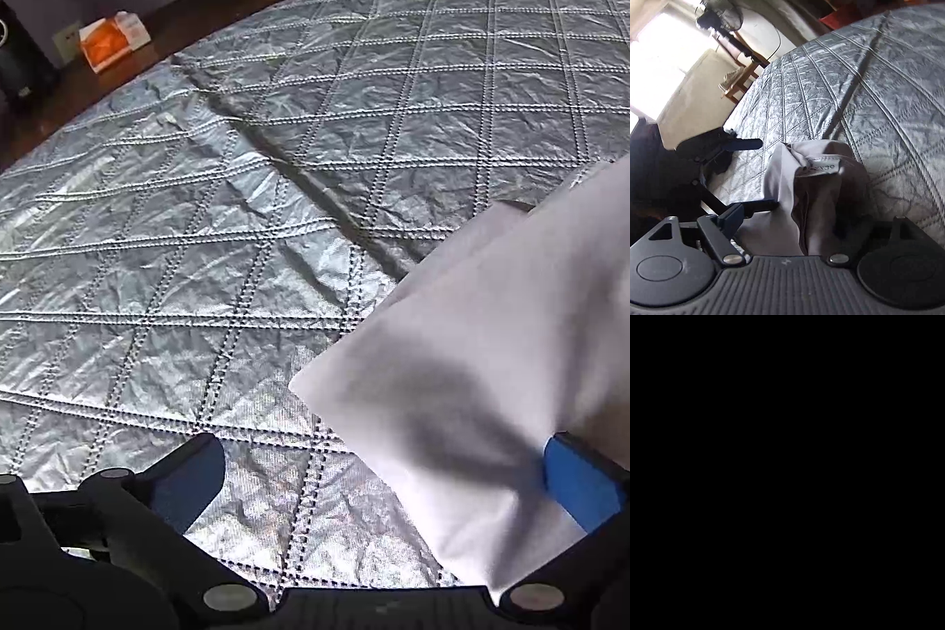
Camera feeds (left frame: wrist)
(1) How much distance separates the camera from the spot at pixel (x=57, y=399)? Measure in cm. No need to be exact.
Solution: From the lens, the spot at pixel (x=57, y=399) is about 24 cm away.
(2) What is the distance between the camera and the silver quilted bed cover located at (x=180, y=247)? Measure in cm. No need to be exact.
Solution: The estimated depth of the silver quilted bed cover located at (x=180, y=247) from the camera is 27 cm.
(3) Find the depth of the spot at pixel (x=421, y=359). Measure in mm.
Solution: The spot at pixel (x=421, y=359) appears at a camera distance of 159 mm.
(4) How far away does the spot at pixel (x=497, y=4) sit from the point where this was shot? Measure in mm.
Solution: Along the camera's viewing axis, the spot at pixel (x=497, y=4) is 355 mm out.
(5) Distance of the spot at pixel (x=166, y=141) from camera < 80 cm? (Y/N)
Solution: Y
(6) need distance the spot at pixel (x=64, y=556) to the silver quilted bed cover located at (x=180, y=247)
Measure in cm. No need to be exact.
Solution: The straight-line distance between the spot at pixel (x=64, y=556) and the silver quilted bed cover located at (x=180, y=247) is 22 cm.
